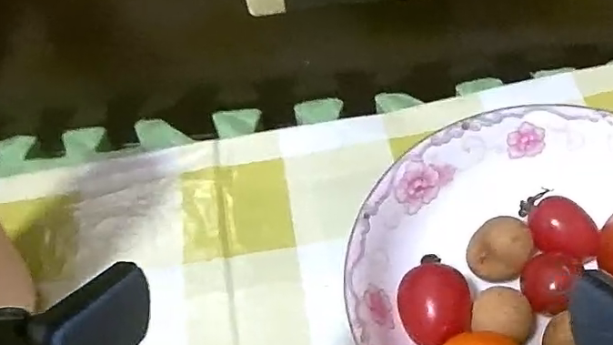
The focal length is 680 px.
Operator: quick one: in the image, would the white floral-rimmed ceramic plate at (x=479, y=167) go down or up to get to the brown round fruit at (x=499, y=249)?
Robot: down
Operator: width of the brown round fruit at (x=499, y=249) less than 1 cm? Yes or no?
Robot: no
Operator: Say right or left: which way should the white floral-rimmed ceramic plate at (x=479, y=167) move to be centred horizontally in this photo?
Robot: left
